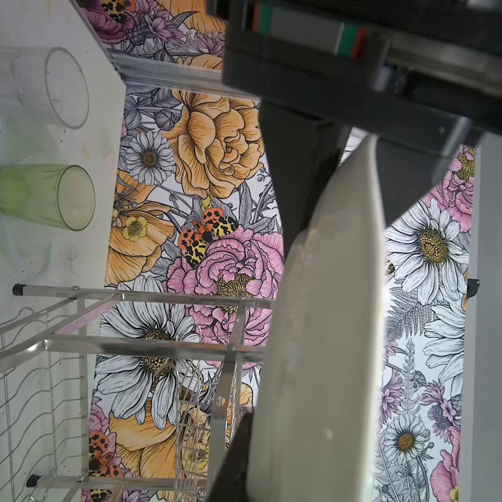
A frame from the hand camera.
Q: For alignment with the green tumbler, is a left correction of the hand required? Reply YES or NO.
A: YES
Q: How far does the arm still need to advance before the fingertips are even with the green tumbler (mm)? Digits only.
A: 287
